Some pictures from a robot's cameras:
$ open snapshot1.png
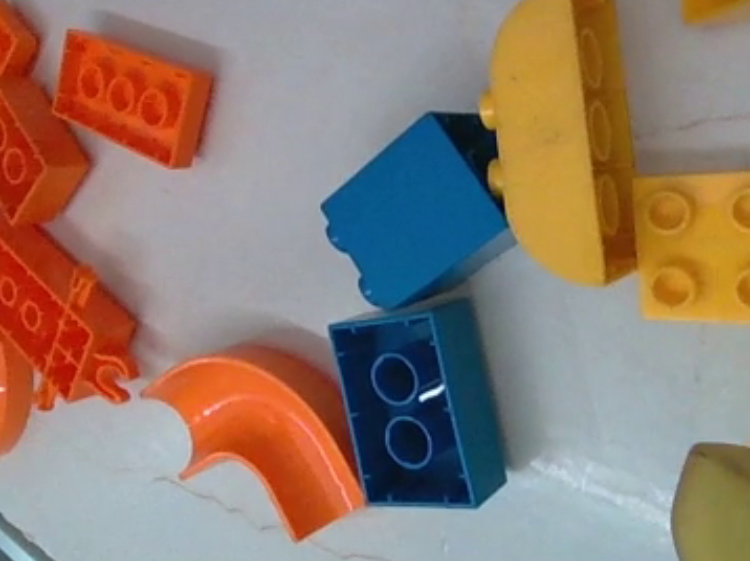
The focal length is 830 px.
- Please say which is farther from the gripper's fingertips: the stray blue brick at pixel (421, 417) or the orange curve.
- The orange curve.
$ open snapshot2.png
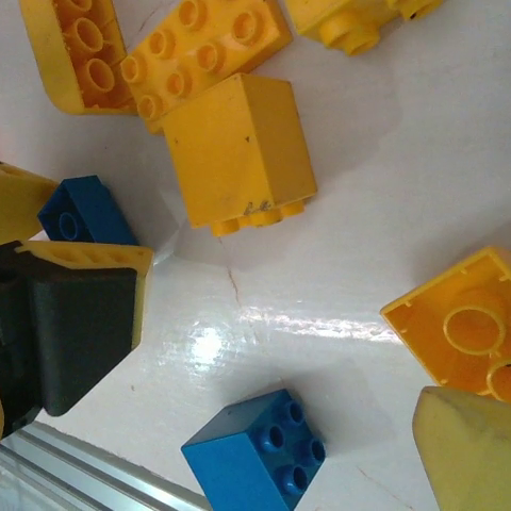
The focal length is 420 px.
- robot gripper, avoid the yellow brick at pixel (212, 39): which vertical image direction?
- Down.
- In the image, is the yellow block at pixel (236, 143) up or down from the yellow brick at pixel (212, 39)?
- Down.
